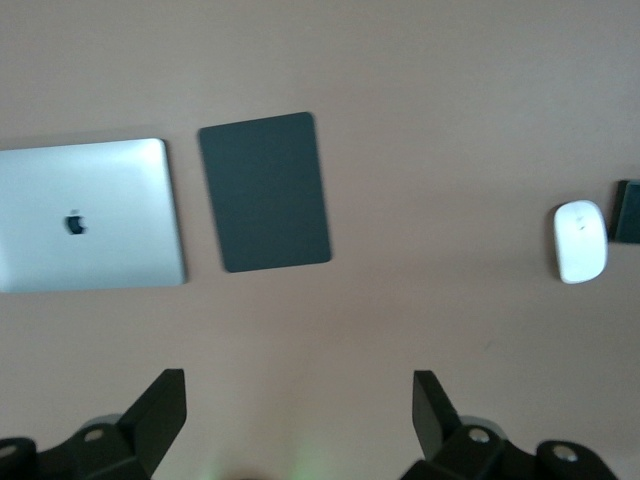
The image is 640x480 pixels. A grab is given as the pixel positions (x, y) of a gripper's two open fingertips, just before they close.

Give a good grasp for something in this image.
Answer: [[543, 271], [609, 253]]

